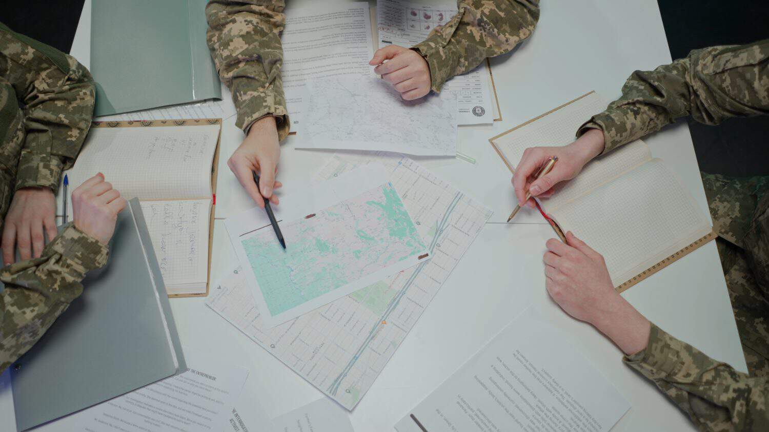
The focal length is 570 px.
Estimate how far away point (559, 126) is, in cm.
92.2
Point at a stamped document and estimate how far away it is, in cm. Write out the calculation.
Position in the image: (326, 243)
Endpoints: (246, 275), (407, 212)
Apparent span = √((407 − 246)² + (275 − 212)²) = 173 px
Actual span ≈ 24.9 cm
Depth = focal length × actual span / apparent span = 570 × 24.9 / 173 = 82.0 cm
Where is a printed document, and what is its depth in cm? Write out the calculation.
Position in the image: (375, 307)
Endpoints: (287, 365), (462, 192)
Apparent span = √((462 − 287)² + (365 − 192)²) = 246 px
Actual span ≈ 34.0 cm
Depth = focal length × actual span / apparent span = 570 × 34.0 / 246 = 78.8 cm
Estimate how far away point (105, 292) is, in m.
0.782
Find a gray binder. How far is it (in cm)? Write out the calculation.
Position in the image: (103, 334)
Endpoints: (24, 429), (156, 261)
Apparent span = √((156 − 24)² + (429 − 261)²) = 214 px
Actual span ≈ 28.3 cm
Depth = focal length × actual span / apparent span = 570 × 28.3 / 214 = 75.4 cm
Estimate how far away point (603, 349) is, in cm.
77.9
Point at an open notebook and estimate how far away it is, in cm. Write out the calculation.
Position in the image: (613, 197)
Endpoints: (527, 121), (681, 255)
Apparent span = √((681 − 527)² + (255 − 121)²) = 204 px
Actual span ≈ 30.6 cm
Depth = focal length × actual span / apparent span = 570 × 30.6 / 204 = 85.5 cm
